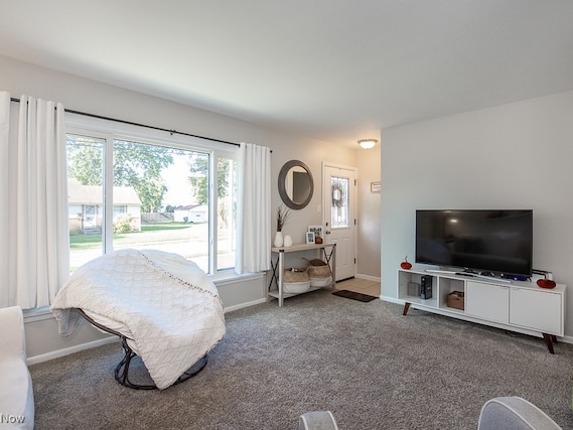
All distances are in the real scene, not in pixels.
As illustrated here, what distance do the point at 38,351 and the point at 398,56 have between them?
12.4 ft

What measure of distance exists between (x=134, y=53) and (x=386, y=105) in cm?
252

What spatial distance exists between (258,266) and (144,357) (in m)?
2.13

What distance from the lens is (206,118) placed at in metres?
3.76

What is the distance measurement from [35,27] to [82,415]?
2.52 meters

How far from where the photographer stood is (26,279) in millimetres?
2486

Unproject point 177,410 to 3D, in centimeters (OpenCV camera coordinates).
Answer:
(-70, 125, 198)

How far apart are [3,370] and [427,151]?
4395mm

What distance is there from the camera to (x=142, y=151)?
3.32 m

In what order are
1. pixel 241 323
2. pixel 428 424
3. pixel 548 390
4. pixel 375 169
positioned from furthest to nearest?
pixel 375 169
pixel 241 323
pixel 548 390
pixel 428 424

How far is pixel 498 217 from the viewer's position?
10.2 feet

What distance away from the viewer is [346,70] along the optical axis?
2609 millimetres

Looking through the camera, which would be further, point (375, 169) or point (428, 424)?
point (375, 169)

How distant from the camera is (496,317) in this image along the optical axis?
9.95ft

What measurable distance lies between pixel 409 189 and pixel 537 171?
4.51 ft

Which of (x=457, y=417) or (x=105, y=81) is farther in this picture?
(x=105, y=81)

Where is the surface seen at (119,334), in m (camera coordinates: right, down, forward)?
(-1.15, 0.83, 2.14)

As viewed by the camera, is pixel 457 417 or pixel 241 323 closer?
pixel 457 417

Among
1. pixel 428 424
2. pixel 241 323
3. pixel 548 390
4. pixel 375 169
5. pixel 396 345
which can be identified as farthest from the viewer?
pixel 375 169

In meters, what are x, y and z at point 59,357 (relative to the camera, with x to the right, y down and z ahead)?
(-1.95, 1.23, 2.68)

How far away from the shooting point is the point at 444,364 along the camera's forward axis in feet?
8.35

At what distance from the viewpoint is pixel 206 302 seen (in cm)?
263

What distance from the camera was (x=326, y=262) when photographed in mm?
5100
